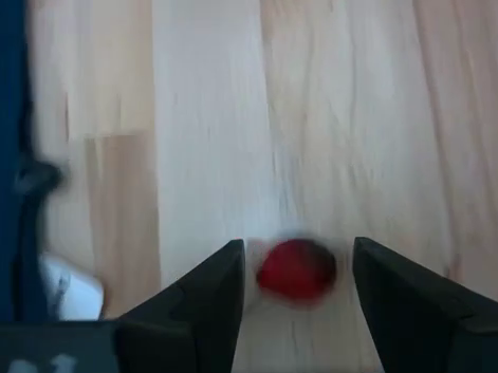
the small dark red cherry, width
(A) 5 mm (B) 23 mm (C) 11 mm (D) 3 mm
B
what depth is the small dark red cherry at
(A) 101 mm (B) 69 mm
A
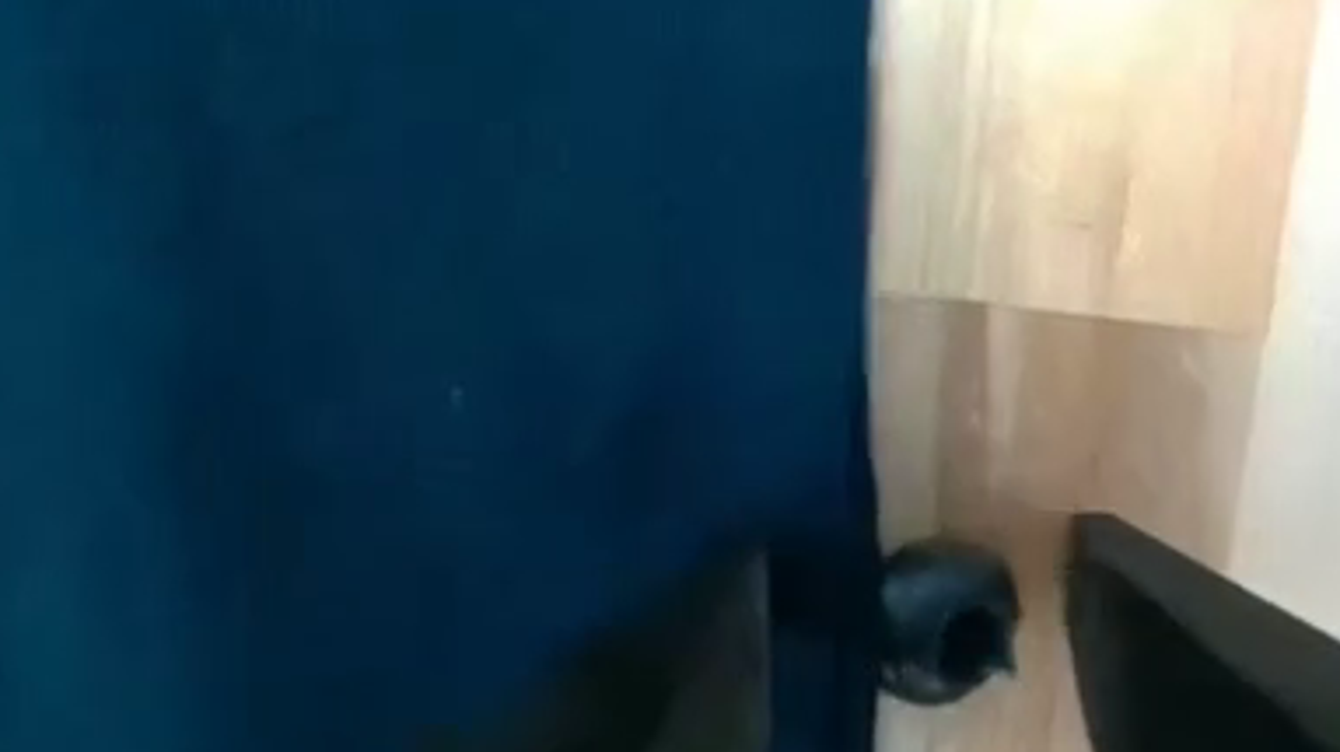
the tiny dark cherry, width
Roughly is fine.
13 mm
what depth is the tiny dark cherry at
(A) 66 mm (B) 104 mm
B
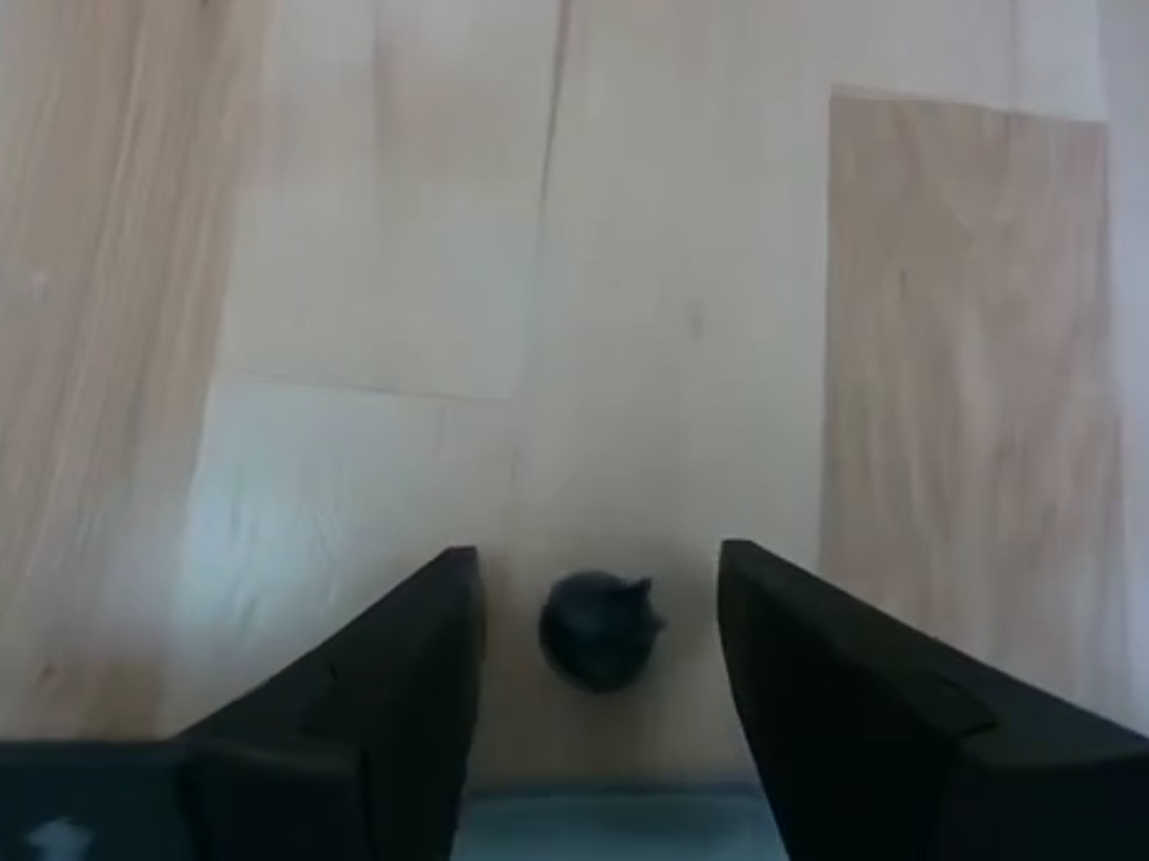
what depth is the tiny dark cherry at
(A) 190 mm (B) 104 mm (C) 56 mm (D) 350 mm
B
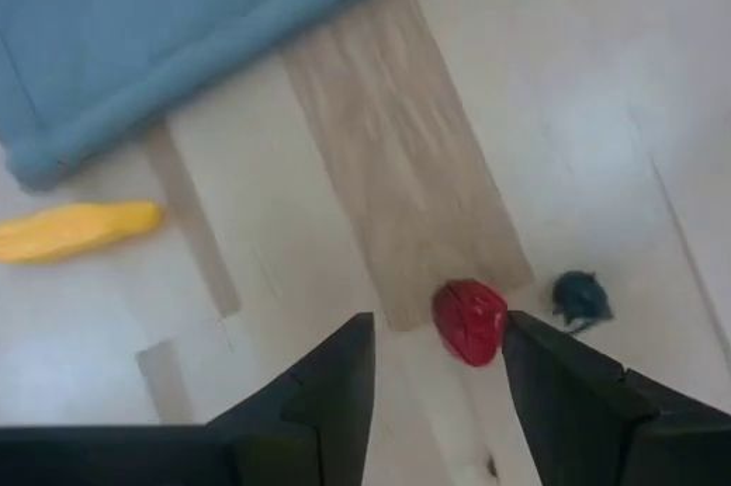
what depth is the small dark teal scrap at
(A) 133 mm (B) 277 mm (C) 575 mm (D) 64 mm
A
